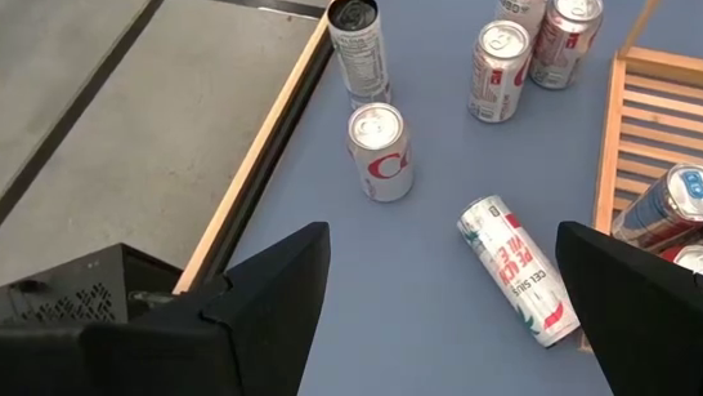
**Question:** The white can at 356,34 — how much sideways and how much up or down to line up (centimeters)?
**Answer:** left by 6.1, up by 3.8

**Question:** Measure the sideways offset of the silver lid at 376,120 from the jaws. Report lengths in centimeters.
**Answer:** left by 3.9

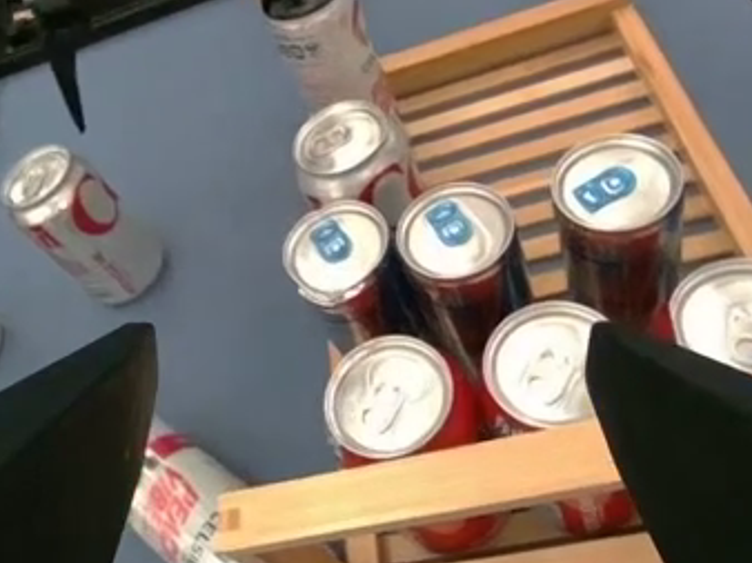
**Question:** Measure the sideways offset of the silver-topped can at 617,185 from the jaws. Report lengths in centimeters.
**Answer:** right by 12.1

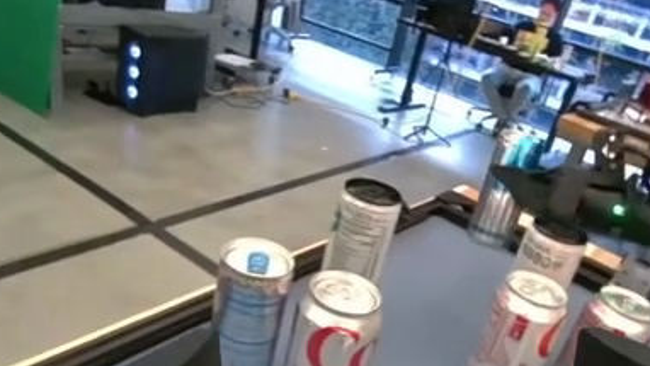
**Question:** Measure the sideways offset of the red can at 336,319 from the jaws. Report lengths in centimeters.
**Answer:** left by 1.9

